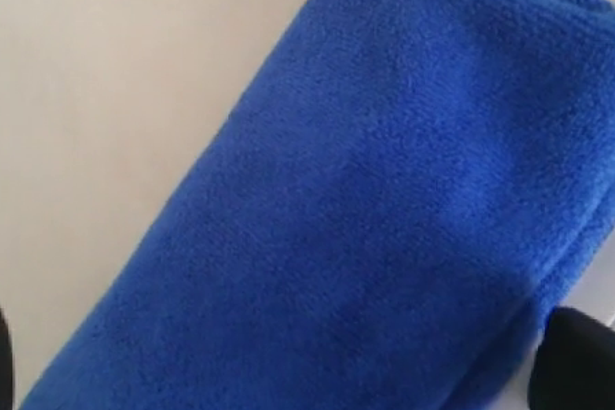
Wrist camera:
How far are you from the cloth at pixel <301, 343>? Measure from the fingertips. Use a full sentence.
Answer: Distance from the claw tips to the cloth at pixel <301, 343> is estimated at 0.2 inches.
